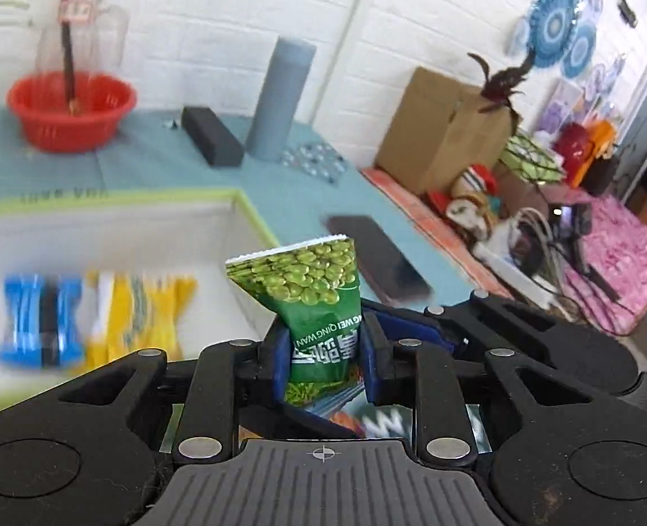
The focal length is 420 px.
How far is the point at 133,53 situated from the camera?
54.6 cm

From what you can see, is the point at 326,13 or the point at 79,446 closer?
the point at 79,446

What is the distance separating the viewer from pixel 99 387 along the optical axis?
0.262 ft

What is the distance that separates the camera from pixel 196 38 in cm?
58.3

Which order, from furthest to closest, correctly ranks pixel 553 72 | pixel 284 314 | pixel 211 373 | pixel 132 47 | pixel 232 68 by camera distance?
pixel 553 72 → pixel 232 68 → pixel 132 47 → pixel 284 314 → pixel 211 373

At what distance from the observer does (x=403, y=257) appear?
52.7 centimetres

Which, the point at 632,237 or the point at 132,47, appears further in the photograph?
the point at 632,237

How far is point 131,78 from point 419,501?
0.692 meters

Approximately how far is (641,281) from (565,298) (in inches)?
25.31

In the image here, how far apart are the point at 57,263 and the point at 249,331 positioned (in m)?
0.176

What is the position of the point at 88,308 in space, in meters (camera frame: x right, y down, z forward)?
(-0.182, 0.039, 0.291)

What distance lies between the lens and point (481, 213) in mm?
847

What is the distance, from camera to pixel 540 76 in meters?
1.089

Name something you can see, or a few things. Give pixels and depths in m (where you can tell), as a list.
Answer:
- green-rimmed box [253, 212]: 0.346 m
- red basin [72, 110]
- grey cylinder [281, 99]: 0.567 m
- yellow packet [140, 319]: 0.286 m
- green pea packet [320, 319]: 0.134 m
- blue packet [38, 322]: 0.253 m

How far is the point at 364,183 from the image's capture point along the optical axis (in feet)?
2.226

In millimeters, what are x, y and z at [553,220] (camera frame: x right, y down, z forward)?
(495, -84, 808)

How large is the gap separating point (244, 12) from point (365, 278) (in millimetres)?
471

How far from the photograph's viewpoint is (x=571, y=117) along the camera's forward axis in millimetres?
1335
